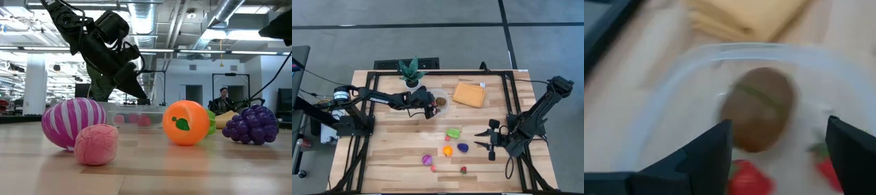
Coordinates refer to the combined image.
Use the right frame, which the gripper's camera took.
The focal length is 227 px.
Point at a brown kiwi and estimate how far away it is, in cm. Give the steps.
Location: (758, 107)
Edges: (735, 147), (778, 71)
Span in the image = sqrt((778 - 735)^2 + (147 - 71)^2) = 87 px
Physical span: about 6.2 cm
Depth = focal length * physical span / span in the image = 227 * 6.2 / 87 = 16.2 cm
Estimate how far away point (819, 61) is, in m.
0.221
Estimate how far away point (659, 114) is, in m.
0.218
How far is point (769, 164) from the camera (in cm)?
17.6
